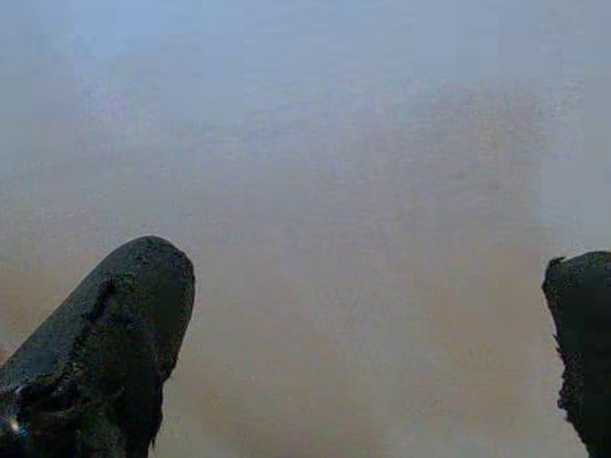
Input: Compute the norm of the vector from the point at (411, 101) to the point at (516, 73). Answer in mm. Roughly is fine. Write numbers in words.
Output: Forty-four millimetres
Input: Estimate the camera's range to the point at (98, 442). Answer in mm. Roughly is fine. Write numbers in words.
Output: Sixty-six millimetres
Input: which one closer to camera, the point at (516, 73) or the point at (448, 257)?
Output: The point at (516, 73)
